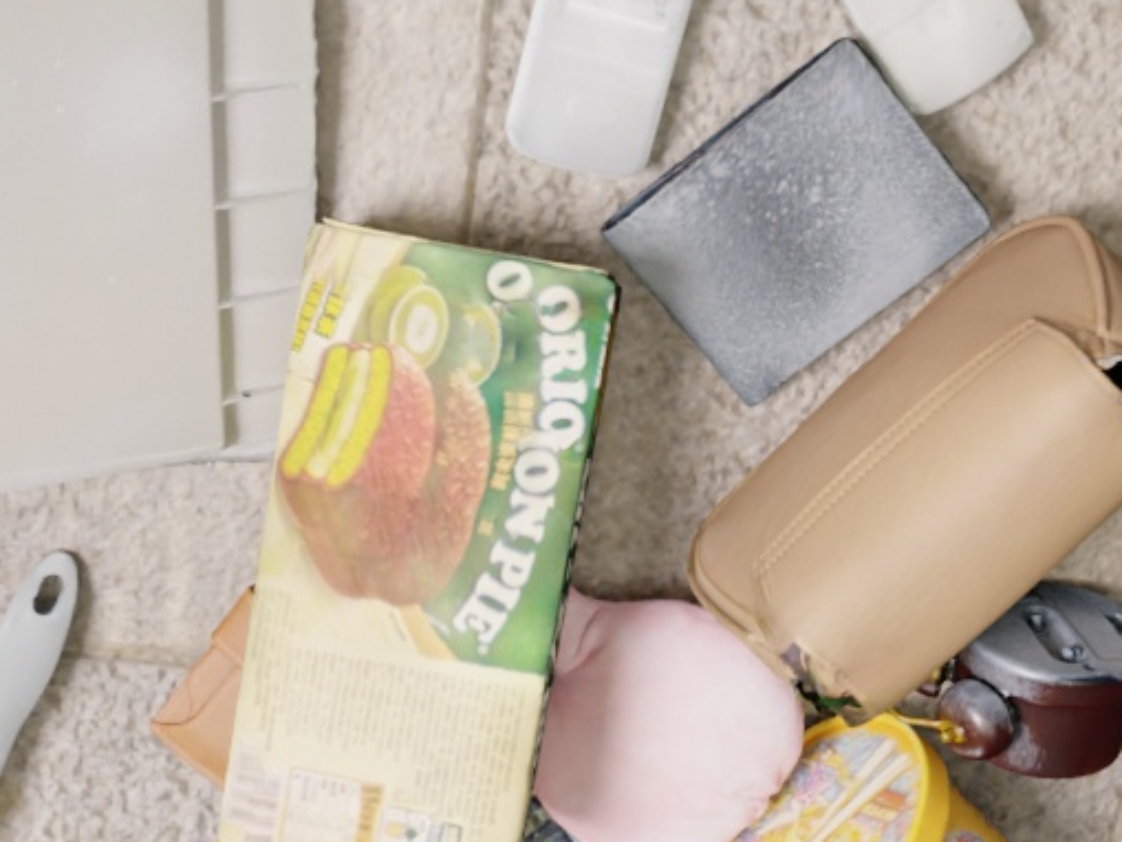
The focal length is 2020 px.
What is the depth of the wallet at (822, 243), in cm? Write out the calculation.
Opposite edges: (674, 322), (923, 130)
True span ≈ 12.0 cm
Apparent span = √((923 - 674)² + (322 - 130)²) = 314 px
Depth = focal length · true span / apparent span = 2020 · 12.0 / 314 = 77.2 cm
